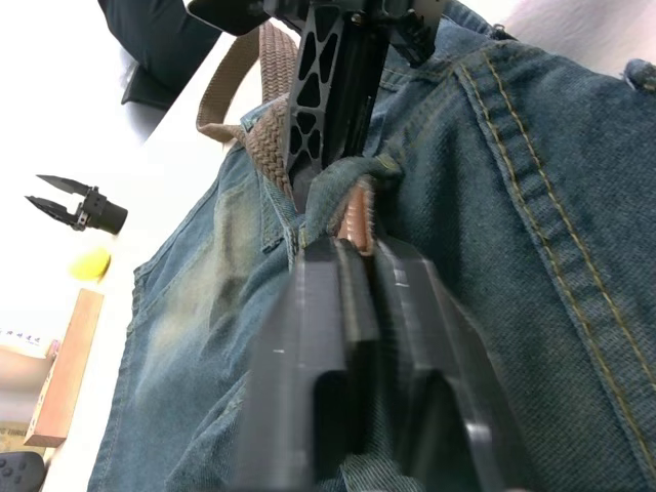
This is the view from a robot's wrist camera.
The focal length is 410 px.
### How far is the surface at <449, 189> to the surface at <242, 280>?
That's roughly 16.4 cm.

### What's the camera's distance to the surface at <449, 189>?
About 12.7 cm from the camera.

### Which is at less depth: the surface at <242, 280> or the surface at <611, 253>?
The surface at <611, 253> sits closer.

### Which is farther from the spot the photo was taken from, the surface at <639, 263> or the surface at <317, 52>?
The surface at <317, 52> is further away.

